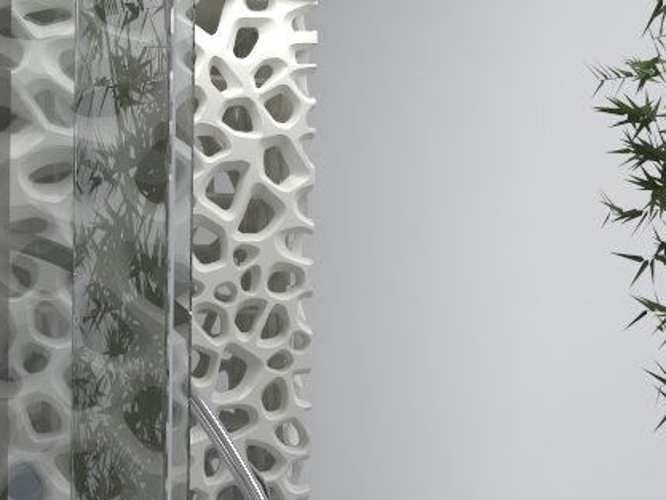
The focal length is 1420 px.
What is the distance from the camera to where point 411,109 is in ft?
27.4

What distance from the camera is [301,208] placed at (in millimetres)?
5945

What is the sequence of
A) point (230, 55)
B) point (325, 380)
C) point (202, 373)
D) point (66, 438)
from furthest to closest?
1. point (325, 380)
2. point (202, 373)
3. point (230, 55)
4. point (66, 438)

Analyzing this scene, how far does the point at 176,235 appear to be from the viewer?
3.21 ft

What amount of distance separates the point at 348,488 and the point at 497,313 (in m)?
1.37

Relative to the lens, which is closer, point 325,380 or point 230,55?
point 230,55

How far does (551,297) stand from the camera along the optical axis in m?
8.53

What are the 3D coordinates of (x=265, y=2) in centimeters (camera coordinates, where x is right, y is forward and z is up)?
(-27, 594, 101)

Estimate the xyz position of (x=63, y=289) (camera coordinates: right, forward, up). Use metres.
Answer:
(-0.18, 0.96, -0.03)

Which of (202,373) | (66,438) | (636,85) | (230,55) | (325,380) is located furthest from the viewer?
(636,85)

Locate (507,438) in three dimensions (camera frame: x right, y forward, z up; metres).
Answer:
(1.05, 8.42, -1.13)

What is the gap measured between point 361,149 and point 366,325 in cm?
102

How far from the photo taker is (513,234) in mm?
8478

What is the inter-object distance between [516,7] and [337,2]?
1.11m

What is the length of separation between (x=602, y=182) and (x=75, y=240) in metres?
7.90

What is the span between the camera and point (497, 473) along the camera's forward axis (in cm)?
840

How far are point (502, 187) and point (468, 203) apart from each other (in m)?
0.24

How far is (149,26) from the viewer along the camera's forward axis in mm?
979

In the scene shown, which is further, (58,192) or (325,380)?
(325,380)

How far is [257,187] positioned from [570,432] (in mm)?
3530

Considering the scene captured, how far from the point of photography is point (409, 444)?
8.26 meters

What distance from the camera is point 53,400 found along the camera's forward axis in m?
0.95

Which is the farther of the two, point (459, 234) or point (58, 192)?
point (459, 234)
